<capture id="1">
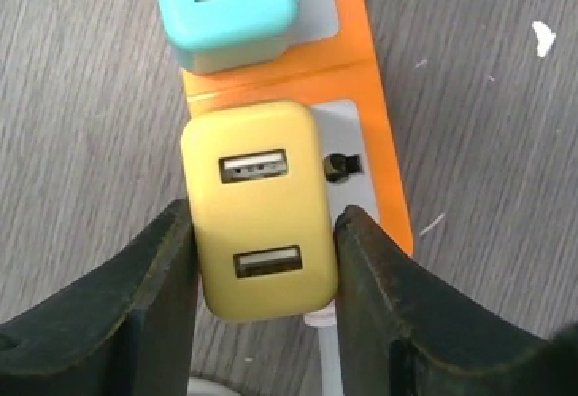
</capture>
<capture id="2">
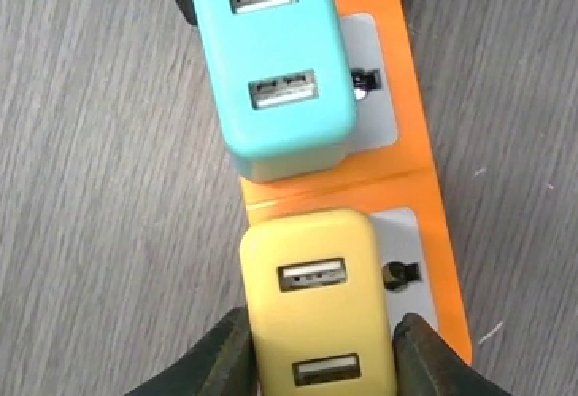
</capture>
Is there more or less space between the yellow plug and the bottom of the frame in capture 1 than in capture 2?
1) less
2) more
2
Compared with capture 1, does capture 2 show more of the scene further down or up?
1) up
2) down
1
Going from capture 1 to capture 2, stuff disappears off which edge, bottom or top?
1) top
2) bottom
2
